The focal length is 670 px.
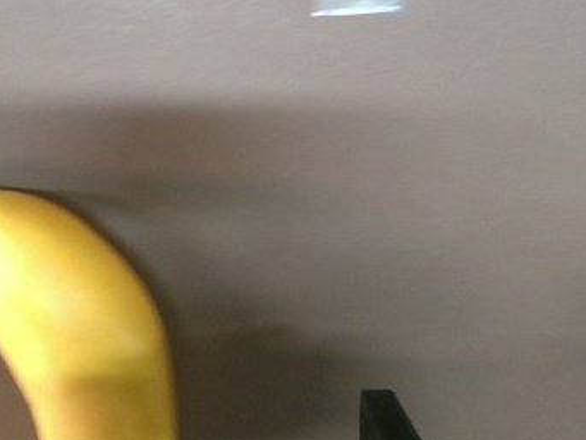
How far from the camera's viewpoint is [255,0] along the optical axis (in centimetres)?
17.9

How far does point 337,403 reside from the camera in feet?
0.694

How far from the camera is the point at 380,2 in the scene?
0.602ft

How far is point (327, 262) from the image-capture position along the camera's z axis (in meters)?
0.200

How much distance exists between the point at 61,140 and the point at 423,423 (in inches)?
5.46

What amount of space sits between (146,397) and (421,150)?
0.336 ft

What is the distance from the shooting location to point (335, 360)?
0.682 ft

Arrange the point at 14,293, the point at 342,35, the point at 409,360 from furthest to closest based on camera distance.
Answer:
the point at 409,360
the point at 342,35
the point at 14,293

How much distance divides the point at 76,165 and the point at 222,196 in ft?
0.140

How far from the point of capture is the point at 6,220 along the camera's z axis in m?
0.167

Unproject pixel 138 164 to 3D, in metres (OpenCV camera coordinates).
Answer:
(-0.044, -0.016, 0.186)

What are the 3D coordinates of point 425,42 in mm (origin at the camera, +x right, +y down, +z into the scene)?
(37, -50, 188)

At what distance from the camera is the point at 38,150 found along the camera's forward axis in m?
0.181

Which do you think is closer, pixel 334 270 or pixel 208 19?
pixel 208 19

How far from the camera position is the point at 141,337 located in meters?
0.178

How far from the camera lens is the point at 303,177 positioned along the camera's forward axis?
19.3 cm

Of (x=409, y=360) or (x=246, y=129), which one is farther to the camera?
(x=409, y=360)

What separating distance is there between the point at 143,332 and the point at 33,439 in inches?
2.33

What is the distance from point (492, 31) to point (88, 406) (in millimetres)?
148

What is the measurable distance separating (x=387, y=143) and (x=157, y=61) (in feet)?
0.228

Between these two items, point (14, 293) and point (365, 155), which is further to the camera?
point (365, 155)

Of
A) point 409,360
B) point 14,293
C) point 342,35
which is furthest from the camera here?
point 409,360

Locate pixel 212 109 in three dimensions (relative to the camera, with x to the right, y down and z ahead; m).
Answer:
(-0.023, -0.031, 0.185)
